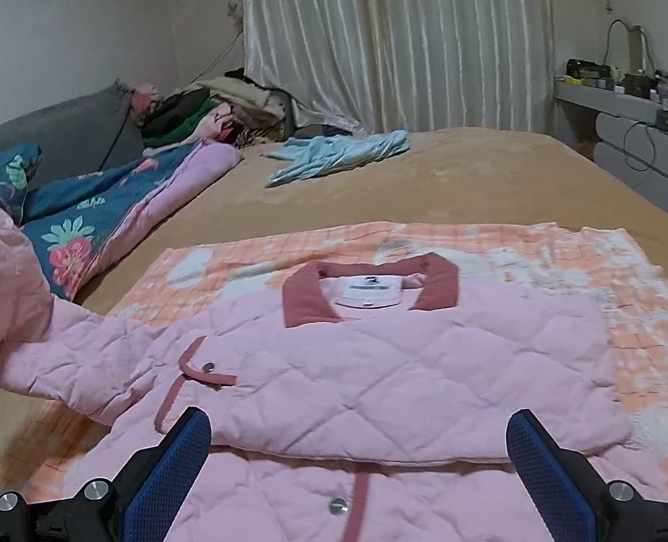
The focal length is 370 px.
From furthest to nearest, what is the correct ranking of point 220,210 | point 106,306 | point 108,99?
point 108,99
point 220,210
point 106,306

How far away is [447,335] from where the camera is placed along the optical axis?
337 millimetres

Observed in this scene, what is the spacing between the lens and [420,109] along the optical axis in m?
2.47

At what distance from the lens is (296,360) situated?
33.4cm

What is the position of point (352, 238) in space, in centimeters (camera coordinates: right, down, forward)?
(3.4, -6.0, 67.8)

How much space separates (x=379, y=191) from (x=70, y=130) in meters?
1.63

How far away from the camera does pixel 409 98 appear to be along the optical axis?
244.8 centimetres

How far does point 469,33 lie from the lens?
2.10m

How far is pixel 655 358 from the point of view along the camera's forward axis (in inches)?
11.93

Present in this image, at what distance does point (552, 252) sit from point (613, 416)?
1.155ft

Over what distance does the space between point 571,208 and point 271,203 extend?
738 millimetres

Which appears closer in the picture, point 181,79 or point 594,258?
point 594,258

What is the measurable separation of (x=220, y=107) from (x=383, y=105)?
3.869ft

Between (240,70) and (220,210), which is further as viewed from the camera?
(240,70)

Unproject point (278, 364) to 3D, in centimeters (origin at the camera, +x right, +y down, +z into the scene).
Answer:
(-5.3, 8.6, 33.1)

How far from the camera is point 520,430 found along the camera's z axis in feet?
0.31

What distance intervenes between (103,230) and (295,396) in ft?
2.40

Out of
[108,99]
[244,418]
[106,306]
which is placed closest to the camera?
[244,418]

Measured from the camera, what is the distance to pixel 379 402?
0.28 metres

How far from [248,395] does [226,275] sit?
367 millimetres

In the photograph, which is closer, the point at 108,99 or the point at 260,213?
the point at 260,213

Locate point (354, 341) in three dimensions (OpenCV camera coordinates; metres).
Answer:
(0.020, 0.068, 0.349)

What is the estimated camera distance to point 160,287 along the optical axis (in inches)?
25.96
